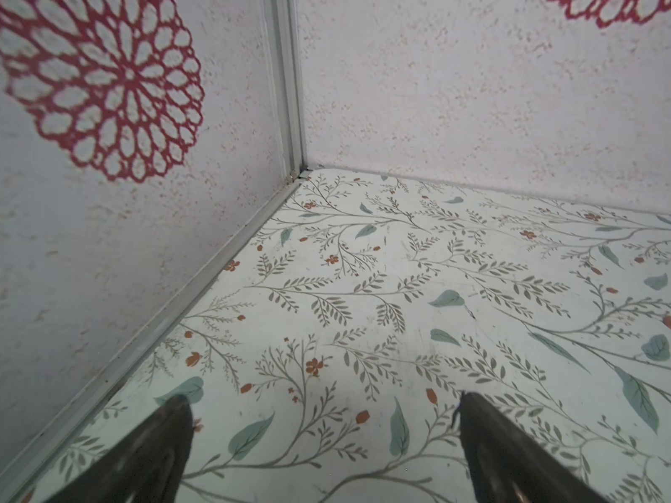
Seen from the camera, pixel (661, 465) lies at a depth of 168 mm.
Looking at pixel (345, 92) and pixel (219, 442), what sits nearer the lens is pixel (219, 442).
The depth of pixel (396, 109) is 419 mm.
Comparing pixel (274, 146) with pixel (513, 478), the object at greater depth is pixel (274, 146).
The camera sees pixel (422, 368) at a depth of 214 mm.
